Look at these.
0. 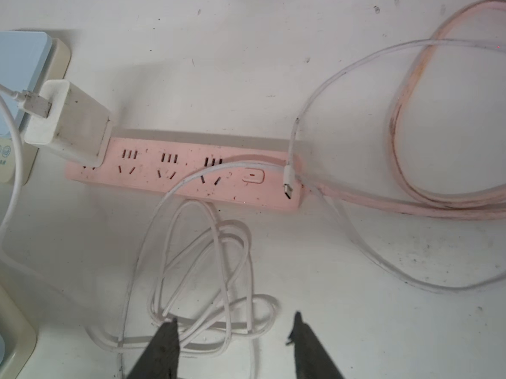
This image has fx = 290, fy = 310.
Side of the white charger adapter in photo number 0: left.
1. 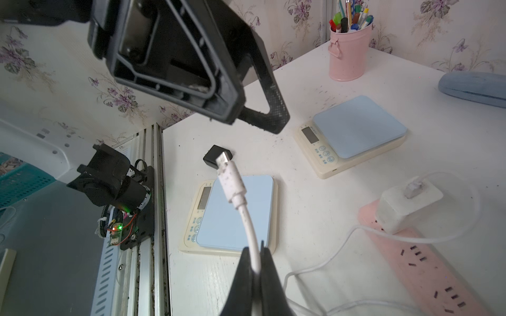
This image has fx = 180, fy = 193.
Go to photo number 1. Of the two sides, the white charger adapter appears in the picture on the right.
